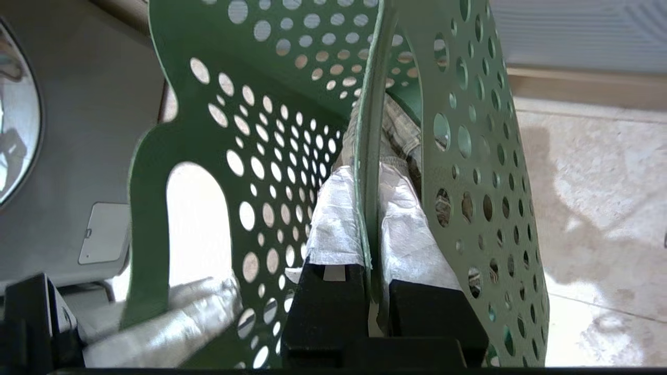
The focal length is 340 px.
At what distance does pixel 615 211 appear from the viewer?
0.591 m

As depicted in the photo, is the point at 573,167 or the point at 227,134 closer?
the point at 227,134

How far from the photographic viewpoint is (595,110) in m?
0.616

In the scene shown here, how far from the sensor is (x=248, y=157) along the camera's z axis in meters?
0.239

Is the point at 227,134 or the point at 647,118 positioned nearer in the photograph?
the point at 227,134

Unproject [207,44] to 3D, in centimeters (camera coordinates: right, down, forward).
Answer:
(-8.1, -9.1, 21.0)

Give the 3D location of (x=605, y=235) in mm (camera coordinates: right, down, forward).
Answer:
(484, 84, 592)

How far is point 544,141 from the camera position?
639mm

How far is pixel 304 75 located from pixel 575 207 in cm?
59.0

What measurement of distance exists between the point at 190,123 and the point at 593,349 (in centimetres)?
69.8

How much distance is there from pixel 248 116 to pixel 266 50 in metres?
0.049

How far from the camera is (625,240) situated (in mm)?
582

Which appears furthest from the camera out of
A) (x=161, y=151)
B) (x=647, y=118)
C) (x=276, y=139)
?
(x=647, y=118)

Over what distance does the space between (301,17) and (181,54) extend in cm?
8.1

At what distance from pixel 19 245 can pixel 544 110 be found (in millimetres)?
1095

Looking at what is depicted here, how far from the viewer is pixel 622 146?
59.7 cm

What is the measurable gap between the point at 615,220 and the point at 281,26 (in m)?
0.669

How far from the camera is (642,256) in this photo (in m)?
0.573

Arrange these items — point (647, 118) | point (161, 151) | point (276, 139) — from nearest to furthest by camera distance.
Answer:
1. point (161, 151)
2. point (276, 139)
3. point (647, 118)

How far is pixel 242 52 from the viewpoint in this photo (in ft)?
0.748

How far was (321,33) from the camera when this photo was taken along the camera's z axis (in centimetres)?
23.9

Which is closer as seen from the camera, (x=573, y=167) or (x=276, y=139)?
(x=276, y=139)

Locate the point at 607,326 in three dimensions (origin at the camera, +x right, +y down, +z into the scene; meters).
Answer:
(0.468, 0.237, 0.569)
